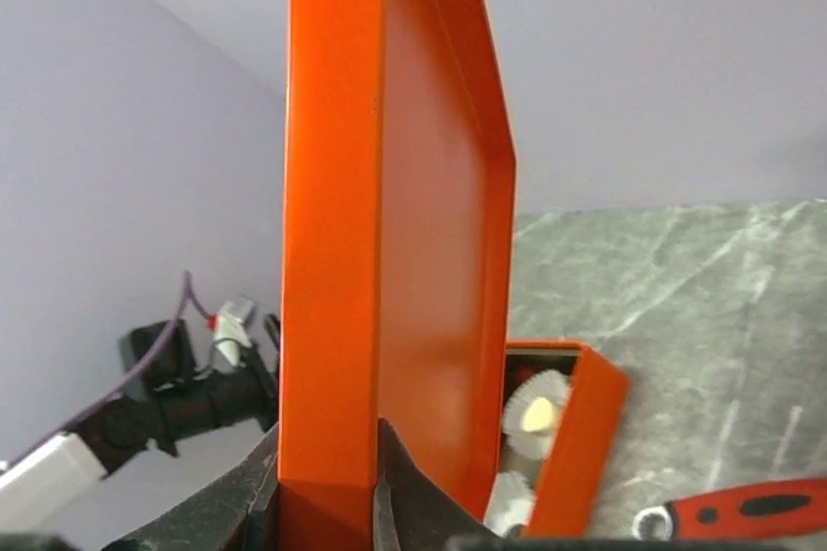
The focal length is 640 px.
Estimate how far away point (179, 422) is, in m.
0.622
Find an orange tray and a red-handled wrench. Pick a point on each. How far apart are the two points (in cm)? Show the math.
Orange tray: at (401, 166), depth: about 15.2 cm
Red-handled wrench: at (777, 509), depth: about 38.4 cm
Difference in the image plane: about 28.2 cm
Depth difference = 38.4 - 15.2 = 23.2 cm
Total distance = sqrt(difference in the image plane^2 + depth difference^2) = sqrt(28.2^2 + 23.2^2) = 36.5 cm
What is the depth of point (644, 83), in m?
0.455
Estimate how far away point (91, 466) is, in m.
0.563
